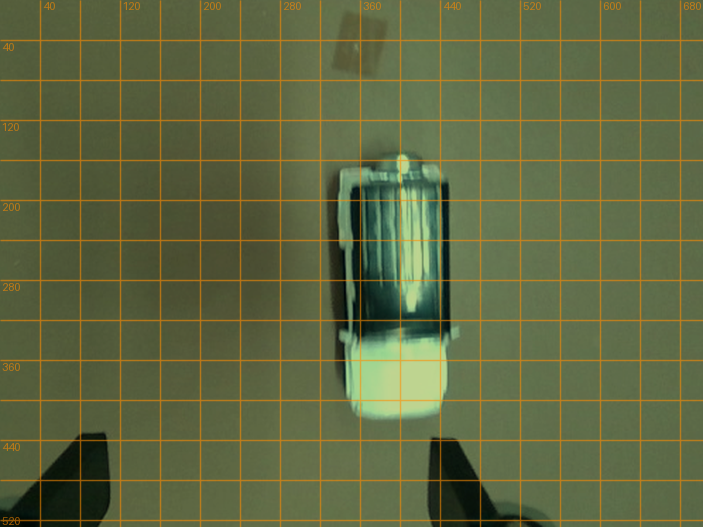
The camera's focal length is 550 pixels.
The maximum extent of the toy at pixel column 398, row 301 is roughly 127 mm.
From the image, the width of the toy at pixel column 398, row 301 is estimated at 48 mm.
